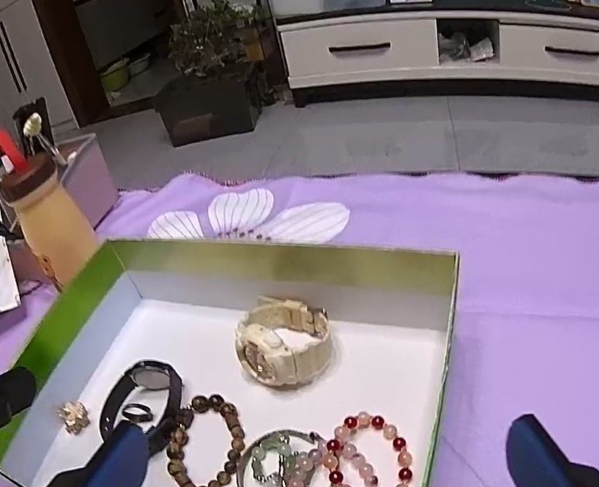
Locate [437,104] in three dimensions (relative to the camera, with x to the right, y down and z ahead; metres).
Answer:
(0.534, -0.562, 1.670)

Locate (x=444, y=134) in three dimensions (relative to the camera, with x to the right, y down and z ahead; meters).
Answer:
(0.494, -0.386, 1.473)

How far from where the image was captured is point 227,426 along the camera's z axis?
0.27 m

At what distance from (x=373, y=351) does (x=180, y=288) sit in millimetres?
166

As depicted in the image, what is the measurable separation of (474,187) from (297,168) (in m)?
1.06

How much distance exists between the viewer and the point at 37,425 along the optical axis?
0.900ft

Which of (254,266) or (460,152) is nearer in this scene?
(254,266)

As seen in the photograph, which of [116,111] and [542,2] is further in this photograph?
[116,111]

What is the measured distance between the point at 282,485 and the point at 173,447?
0.08 m

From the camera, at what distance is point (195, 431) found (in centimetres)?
27.6

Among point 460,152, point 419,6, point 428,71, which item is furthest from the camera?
point 428,71

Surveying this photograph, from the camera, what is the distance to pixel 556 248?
13.46 inches

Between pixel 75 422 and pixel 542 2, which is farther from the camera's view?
pixel 542 2

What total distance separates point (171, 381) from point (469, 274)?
0.24 metres

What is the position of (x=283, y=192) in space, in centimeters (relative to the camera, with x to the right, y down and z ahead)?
(-1.7, -5.6, 49.1)

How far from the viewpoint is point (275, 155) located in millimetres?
1574

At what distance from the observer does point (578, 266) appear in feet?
1.05

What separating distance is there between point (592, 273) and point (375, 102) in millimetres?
1570

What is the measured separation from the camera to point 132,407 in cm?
30.0

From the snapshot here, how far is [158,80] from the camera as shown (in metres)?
2.89

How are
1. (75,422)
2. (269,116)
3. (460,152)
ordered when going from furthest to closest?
(269,116)
(460,152)
(75,422)

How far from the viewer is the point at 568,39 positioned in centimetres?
137.5

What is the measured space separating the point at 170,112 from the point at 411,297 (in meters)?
1.69
